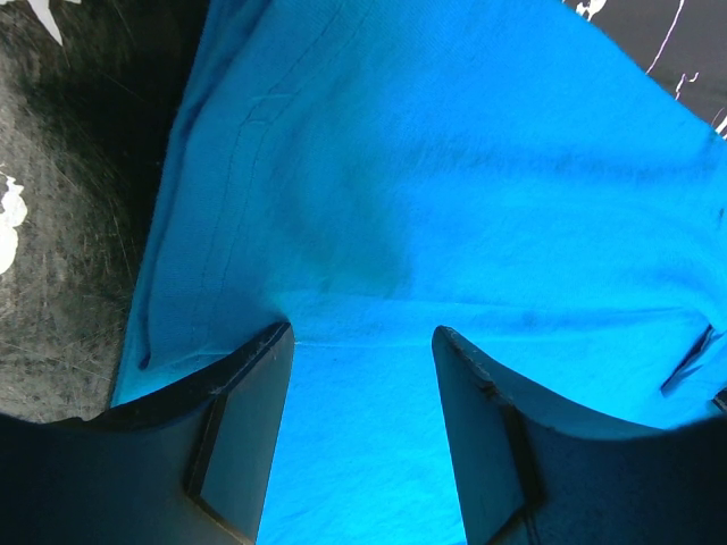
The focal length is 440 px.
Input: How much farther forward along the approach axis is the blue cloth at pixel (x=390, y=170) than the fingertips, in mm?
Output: 31 mm
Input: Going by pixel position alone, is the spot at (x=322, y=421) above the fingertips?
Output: no
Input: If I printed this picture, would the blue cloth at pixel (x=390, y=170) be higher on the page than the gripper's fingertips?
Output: yes
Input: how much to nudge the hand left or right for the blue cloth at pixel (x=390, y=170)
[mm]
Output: right: 9 mm
